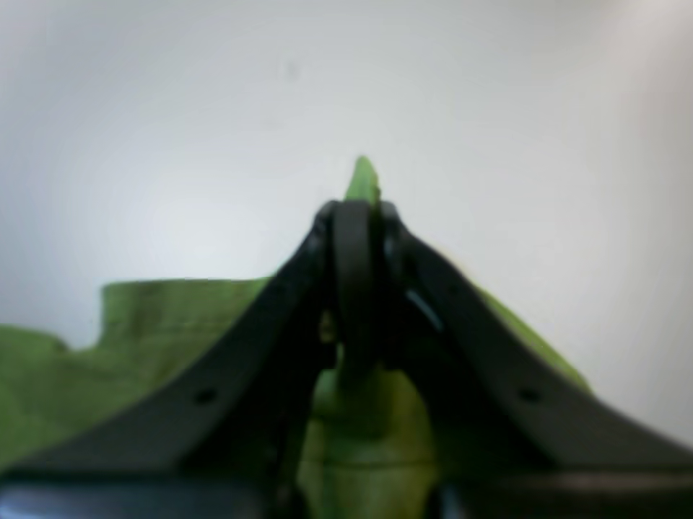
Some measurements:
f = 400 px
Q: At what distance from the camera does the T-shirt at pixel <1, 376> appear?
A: around 14.8 cm
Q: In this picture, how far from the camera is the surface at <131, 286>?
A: around 16.5 cm
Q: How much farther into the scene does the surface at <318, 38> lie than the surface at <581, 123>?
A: around 3.6 cm
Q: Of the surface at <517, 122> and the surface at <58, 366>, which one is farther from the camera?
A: the surface at <517, 122>
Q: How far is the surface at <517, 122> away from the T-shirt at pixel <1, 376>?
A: around 22.9 cm
